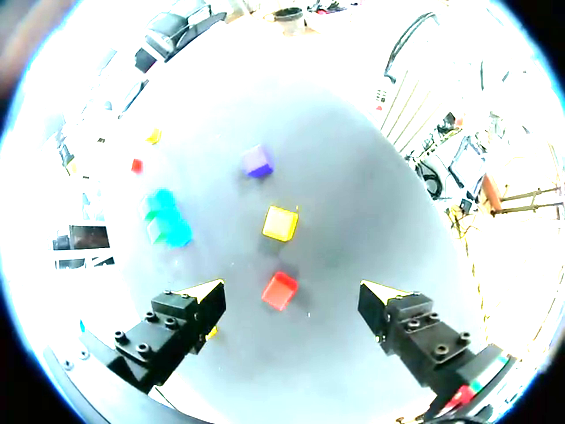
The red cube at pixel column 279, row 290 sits 21.4 centimeters from the camera.
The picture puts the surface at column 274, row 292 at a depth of 21.6 centimeters.
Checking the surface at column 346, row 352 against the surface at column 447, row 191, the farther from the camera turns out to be the surface at column 447, row 191.
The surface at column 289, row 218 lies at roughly 21.5 centimeters from the camera.
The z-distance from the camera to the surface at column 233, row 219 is 26.4 centimeters.
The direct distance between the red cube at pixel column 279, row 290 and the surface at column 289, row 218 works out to 9.1 centimeters.
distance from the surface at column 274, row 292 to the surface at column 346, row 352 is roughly 15.5 centimeters
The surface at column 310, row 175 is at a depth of 24.4 centimeters.
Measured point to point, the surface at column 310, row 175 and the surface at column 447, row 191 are 79.7 centimeters apart.
